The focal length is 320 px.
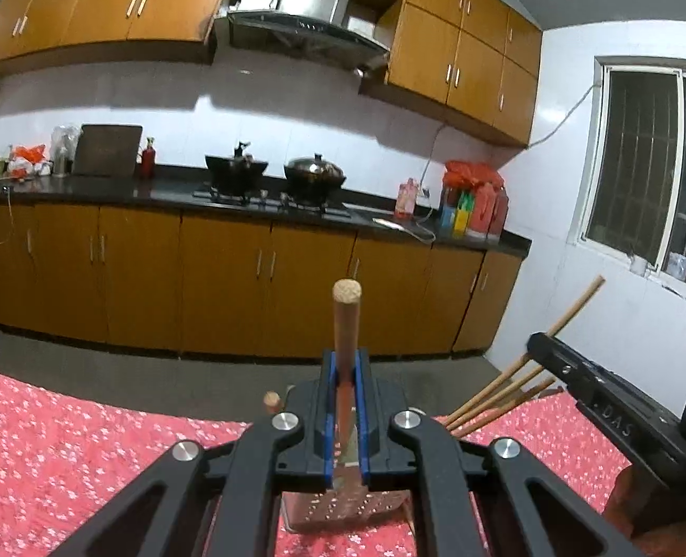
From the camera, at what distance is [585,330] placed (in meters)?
1.365

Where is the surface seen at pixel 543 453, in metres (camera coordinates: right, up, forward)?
(0.354, -0.310, 0.429)

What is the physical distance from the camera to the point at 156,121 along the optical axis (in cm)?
139.7

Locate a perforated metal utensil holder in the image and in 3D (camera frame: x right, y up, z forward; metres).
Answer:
[346,512], at (0.004, -0.237, 0.265)

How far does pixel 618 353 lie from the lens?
114.8 cm

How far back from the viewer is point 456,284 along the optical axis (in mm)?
1690

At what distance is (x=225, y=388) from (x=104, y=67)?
1.881m

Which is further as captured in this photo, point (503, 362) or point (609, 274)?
point (503, 362)

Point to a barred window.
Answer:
(673, 173)

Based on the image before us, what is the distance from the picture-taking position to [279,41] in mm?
1265

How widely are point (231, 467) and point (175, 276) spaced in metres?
1.338

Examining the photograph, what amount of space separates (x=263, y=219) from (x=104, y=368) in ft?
3.278

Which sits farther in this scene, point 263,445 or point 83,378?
point 83,378

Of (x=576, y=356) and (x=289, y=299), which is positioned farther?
(x=289, y=299)

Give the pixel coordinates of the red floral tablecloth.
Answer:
(57, 462)

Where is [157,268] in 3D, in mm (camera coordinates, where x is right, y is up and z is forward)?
(-763, 42, 1177)

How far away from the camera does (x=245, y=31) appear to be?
1146 millimetres

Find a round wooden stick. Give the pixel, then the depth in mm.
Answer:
[345,323], 91 mm

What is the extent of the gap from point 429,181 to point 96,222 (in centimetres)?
192.1

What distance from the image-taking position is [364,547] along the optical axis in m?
0.257

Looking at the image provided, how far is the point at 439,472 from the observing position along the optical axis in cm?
5.9
